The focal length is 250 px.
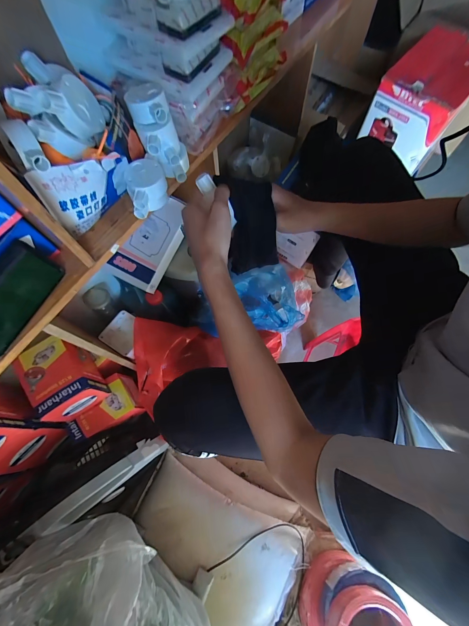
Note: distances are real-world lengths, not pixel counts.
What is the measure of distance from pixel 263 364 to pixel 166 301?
61.8 cm

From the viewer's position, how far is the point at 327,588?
1.987ft

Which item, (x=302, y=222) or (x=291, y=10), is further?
(x=291, y=10)

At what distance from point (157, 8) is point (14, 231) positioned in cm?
39.0

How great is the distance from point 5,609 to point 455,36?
1762mm

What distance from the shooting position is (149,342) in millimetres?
689

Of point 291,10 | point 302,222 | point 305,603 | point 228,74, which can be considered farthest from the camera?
point 291,10

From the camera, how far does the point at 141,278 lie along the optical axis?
2.082 feet

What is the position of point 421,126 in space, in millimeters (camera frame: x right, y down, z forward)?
(558, -546, 765)

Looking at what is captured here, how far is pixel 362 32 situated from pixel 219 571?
182.5cm

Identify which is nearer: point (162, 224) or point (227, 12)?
point (227, 12)

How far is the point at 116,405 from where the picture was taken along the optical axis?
0.689m

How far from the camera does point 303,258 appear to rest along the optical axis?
0.888m

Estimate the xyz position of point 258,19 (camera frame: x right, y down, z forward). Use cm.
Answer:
(4.6, -52.0, 49.3)

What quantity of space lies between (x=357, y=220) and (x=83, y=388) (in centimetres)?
66.1

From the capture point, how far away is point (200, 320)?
828 mm

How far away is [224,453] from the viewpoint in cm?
33.8

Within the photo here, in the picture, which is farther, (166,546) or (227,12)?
(166,546)

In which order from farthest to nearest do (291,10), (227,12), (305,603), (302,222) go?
(291,10) → (305,603) → (227,12) → (302,222)

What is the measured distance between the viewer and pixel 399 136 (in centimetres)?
82.4

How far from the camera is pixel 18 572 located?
1.428 ft

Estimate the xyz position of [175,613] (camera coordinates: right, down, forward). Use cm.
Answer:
(-11.6, 59.9, 46.6)

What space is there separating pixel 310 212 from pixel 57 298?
435 millimetres
